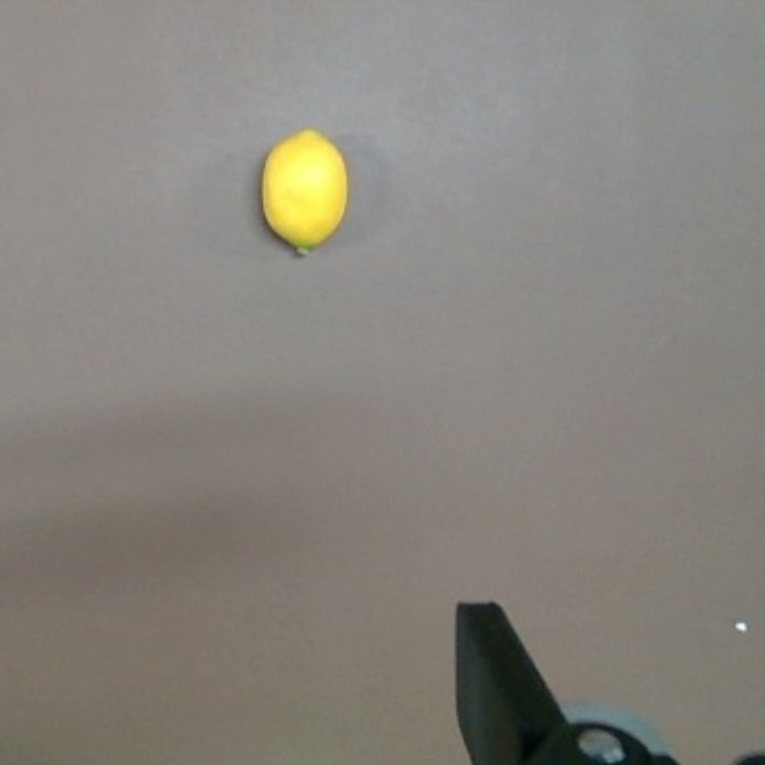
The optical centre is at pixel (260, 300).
Along the camera axes (x right, y down, z forward), how far is the lemon from the camera in each direction? Give signed values in centimeters. (3.5, -8.8, 63.3)
